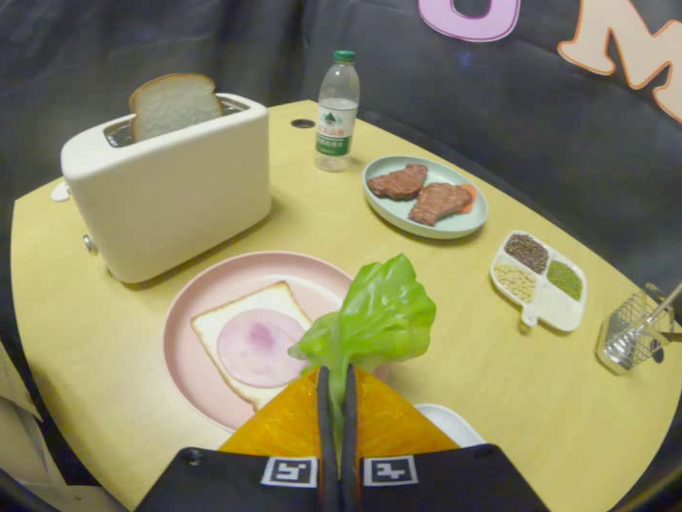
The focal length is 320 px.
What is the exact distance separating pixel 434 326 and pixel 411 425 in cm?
25.4

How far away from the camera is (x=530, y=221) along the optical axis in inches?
19.69

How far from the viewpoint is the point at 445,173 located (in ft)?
1.696

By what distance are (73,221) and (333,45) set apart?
0.784 meters

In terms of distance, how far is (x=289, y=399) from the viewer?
0.374ft

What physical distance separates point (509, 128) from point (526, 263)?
371 mm

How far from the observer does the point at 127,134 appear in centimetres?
23.4

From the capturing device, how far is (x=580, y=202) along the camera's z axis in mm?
508

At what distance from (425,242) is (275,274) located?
21.2 cm

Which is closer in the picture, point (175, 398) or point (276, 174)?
point (175, 398)

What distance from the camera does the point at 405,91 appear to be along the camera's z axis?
0.661m

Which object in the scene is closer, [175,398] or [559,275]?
[175,398]

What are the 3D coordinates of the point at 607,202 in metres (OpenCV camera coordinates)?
(0.534, -0.117, 0.454)

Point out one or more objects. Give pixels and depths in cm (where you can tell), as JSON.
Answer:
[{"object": "toaster", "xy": [170, 192], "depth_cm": 26.0}, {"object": "round ham slice", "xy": [259, 347], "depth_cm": 25.3}, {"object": "bread slice", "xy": [173, 105], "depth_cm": 23.8}, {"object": "leafy greens", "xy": [377, 317]}, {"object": "base bread", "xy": [219, 317], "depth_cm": 26.5}, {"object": "worktop", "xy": [102, 351], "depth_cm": 24.4}]

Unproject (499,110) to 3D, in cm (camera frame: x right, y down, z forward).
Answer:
(33.6, -35.1, 53.9)

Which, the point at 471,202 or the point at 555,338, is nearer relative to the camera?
the point at 555,338

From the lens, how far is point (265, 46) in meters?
0.665

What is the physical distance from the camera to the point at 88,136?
0.219m
